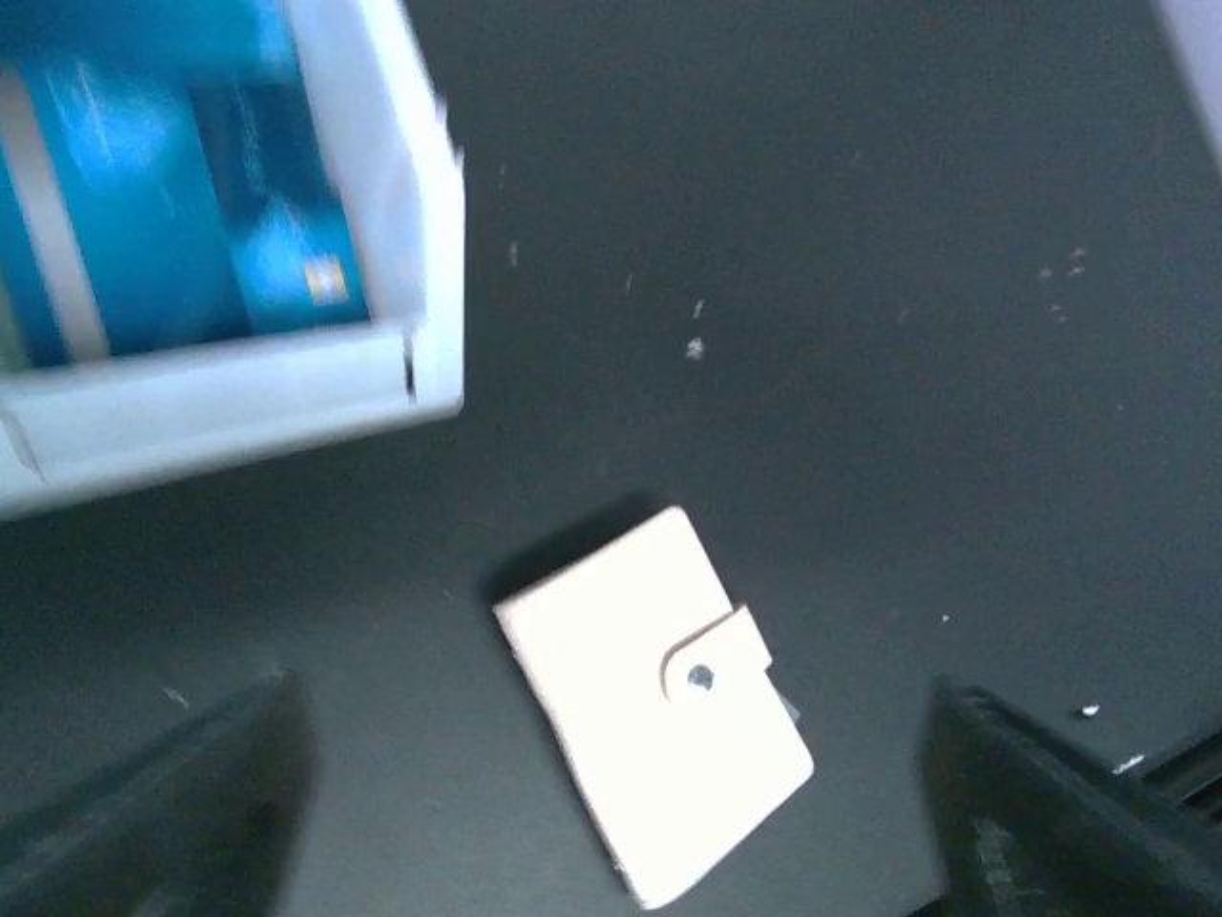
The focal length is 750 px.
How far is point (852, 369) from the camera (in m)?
0.35
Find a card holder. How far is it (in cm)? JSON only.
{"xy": [661, 755], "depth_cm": 24.9}
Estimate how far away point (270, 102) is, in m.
0.24
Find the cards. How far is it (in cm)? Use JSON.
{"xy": [172, 211], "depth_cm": 21.6}
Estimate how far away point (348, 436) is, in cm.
24.5
